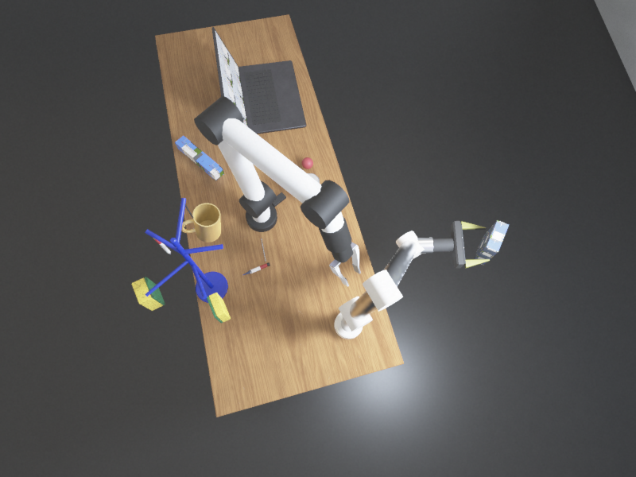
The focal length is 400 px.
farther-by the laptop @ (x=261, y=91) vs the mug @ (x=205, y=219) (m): 0.48
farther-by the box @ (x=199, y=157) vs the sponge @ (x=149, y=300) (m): 0.41
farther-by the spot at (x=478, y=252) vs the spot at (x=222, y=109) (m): 0.34
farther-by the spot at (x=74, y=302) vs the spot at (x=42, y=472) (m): 0.30
